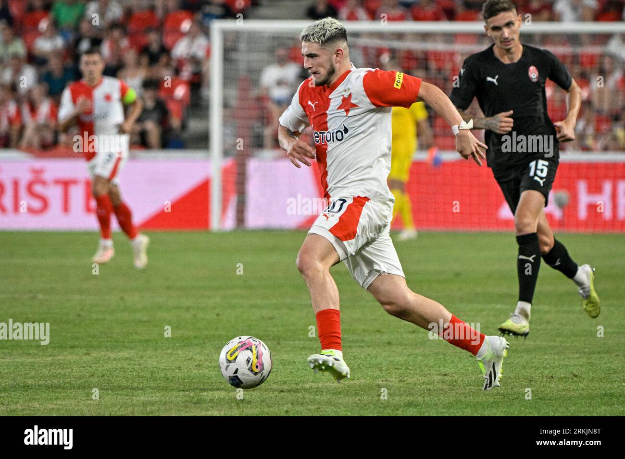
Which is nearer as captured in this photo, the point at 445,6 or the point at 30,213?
the point at 30,213

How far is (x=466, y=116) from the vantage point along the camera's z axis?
7.62m

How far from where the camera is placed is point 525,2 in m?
21.3

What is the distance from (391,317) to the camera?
8.88m

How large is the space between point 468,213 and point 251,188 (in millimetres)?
3882

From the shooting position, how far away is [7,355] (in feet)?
22.6

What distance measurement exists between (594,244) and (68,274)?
7997 mm

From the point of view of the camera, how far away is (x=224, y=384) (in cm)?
586

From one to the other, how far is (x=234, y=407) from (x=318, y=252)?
0.93 metres

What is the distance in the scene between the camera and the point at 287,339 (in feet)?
24.9

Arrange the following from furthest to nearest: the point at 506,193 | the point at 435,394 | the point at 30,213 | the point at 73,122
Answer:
the point at 30,213
the point at 73,122
the point at 506,193
the point at 435,394

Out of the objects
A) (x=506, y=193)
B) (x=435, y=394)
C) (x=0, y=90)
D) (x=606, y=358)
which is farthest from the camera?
(x=0, y=90)

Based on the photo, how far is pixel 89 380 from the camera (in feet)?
19.6

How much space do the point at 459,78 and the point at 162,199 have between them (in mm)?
10670

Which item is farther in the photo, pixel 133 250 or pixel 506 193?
pixel 133 250

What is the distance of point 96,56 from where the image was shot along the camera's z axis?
41.9ft

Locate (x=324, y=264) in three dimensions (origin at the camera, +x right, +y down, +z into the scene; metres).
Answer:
(0.07, 0.19, 5.41)

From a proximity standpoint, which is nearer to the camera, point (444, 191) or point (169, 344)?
point (169, 344)

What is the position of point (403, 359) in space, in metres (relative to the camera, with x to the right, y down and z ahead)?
(0.61, 0.87, 6.76)

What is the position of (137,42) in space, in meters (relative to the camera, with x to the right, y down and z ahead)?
(-3.80, -4.09, 22.11)

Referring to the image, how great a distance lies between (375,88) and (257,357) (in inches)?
63.9

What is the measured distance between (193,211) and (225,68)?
9.97ft

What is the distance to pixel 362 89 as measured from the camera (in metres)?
5.64
